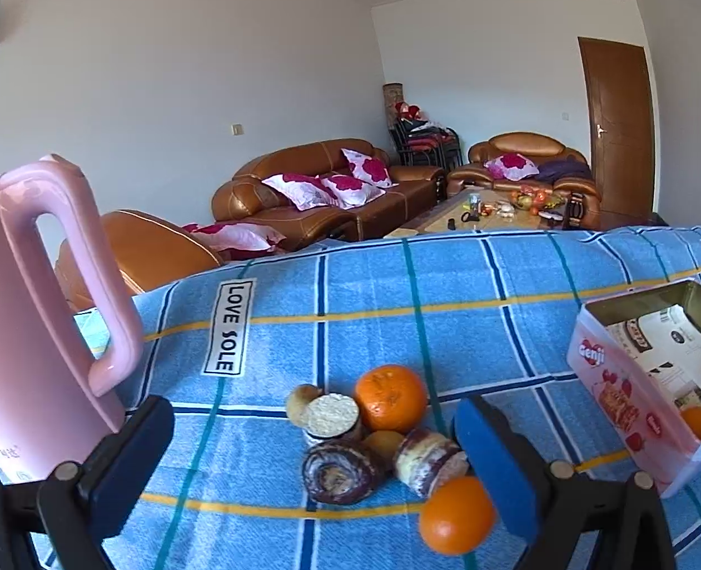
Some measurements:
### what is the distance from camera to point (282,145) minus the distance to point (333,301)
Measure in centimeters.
Point (282,145) sits 248.1 centimetres further back.

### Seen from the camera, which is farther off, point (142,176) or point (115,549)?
Point (142,176), by depth.

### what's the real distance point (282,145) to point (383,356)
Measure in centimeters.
288.5 centimetres

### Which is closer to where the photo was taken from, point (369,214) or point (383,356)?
Point (383,356) is in front.

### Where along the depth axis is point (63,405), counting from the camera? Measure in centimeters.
It's 15.9 centimetres away.

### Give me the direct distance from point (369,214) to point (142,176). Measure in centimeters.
Around 152.2 centimetres.

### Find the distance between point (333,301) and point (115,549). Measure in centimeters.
It comes to 24.6 centimetres.

